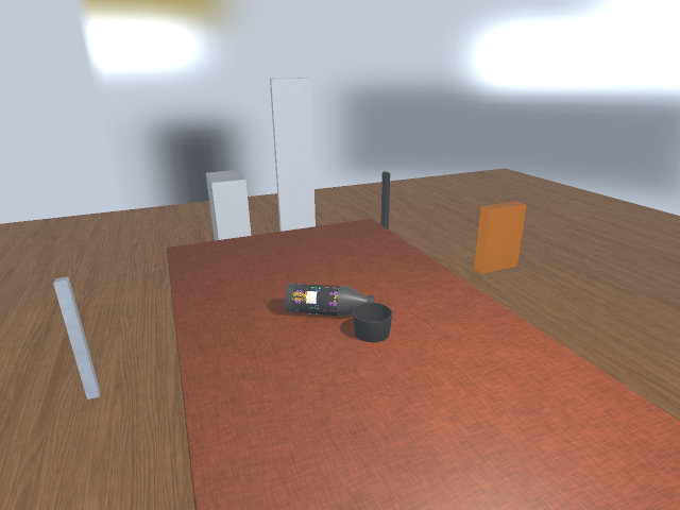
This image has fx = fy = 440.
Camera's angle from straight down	67°
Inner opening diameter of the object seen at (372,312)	7.2 centimetres
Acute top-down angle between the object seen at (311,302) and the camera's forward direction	81°
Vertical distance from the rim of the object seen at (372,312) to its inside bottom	3.8 centimetres
